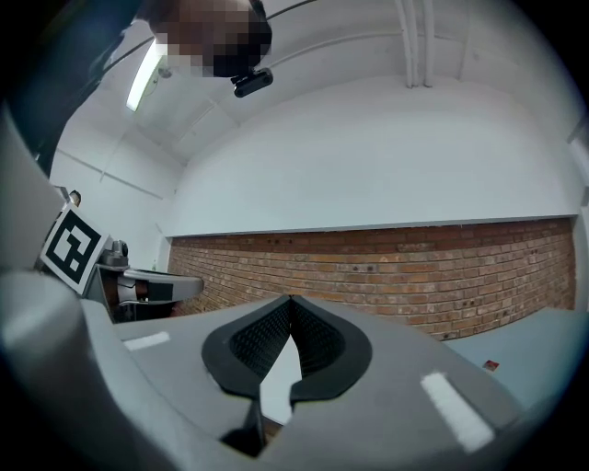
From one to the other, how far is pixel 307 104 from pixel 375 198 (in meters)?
1.245

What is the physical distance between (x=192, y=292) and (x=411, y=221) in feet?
2.729

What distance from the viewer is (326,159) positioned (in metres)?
0.855

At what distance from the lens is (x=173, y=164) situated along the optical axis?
2077 millimetres

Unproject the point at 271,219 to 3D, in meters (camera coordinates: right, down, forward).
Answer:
(-0.143, -0.076, 0.921)

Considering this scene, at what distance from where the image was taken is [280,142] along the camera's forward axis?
1.109 m

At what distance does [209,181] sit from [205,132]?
1.106 metres

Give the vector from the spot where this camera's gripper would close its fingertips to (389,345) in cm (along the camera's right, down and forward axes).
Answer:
(5.1, 0.0, -6.2)

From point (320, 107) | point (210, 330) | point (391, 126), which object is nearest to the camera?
point (210, 330)

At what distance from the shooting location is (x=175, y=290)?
126 mm

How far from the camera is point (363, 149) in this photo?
75.5 centimetres

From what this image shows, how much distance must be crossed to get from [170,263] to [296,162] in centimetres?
248.3

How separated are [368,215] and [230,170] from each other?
1370 mm

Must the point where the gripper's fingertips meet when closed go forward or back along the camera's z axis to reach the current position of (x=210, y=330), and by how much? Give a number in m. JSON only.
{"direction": "back", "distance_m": 0.051}

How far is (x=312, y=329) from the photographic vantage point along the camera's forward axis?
79 millimetres

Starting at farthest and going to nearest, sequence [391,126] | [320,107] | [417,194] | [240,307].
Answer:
[320,107], [391,126], [417,194], [240,307]

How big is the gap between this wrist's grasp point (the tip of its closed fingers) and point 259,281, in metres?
0.997

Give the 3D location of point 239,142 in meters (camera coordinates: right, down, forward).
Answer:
(-0.643, -1.067, 1.444)

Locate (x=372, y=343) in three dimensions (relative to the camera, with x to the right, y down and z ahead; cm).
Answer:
(3.7, 5.3, 4.9)

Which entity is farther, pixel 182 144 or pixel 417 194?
pixel 182 144

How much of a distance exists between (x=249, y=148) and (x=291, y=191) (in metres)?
0.838

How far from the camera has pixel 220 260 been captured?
1260 millimetres

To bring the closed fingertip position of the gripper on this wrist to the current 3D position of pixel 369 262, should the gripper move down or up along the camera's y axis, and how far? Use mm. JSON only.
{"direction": "down", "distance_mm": 130}

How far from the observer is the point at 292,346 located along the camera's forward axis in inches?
24.25

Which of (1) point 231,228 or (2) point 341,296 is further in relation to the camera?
(1) point 231,228

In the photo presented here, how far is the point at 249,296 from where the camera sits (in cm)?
101.1

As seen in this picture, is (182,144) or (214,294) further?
(182,144)
